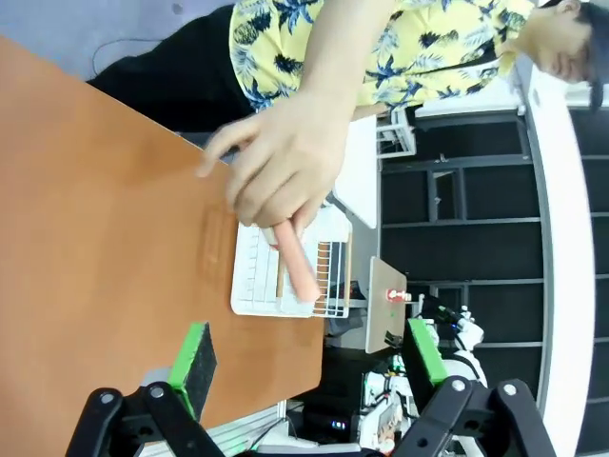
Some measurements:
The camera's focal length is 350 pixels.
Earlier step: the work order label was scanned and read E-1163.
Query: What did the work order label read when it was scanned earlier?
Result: E-1163
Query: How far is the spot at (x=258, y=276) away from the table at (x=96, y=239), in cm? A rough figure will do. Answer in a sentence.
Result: The distance is about 45 cm.
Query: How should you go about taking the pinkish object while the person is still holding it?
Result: Gently, avoiding their fingers.
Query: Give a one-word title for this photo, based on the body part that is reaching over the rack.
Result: Hand
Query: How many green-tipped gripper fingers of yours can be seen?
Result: There are two green-tipped fingers.
